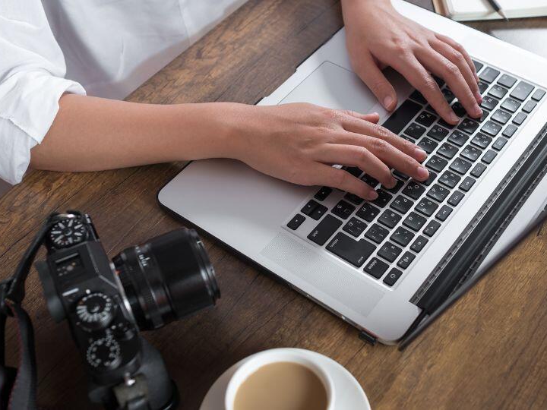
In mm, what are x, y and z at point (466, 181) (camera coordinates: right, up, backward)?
(207, 25, -645)

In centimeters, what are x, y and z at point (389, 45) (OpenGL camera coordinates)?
(14, 19, -74)

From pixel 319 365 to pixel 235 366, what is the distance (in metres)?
0.07

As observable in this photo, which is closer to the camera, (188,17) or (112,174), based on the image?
(112,174)

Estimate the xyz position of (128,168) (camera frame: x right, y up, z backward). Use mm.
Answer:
(-161, 41, -692)

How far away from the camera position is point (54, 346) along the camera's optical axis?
1.89 ft

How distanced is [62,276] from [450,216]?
0.37 meters

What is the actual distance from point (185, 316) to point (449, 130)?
0.37m

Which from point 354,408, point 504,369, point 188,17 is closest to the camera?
point 354,408

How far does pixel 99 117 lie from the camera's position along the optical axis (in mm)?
684

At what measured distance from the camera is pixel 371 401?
527 millimetres

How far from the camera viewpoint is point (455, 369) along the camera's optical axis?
540 millimetres

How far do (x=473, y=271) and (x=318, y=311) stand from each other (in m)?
0.15

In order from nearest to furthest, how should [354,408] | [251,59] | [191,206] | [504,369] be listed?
[354,408]
[504,369]
[191,206]
[251,59]

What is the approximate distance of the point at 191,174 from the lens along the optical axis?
68 cm

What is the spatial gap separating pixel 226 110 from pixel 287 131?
75 mm

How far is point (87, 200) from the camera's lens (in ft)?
2.20

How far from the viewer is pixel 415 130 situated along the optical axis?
2.29 feet

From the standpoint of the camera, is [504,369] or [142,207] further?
[142,207]

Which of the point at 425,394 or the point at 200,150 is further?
the point at 200,150

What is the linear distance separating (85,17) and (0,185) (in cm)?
30

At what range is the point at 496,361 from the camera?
54 centimetres

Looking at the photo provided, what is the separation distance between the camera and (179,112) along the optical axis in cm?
68
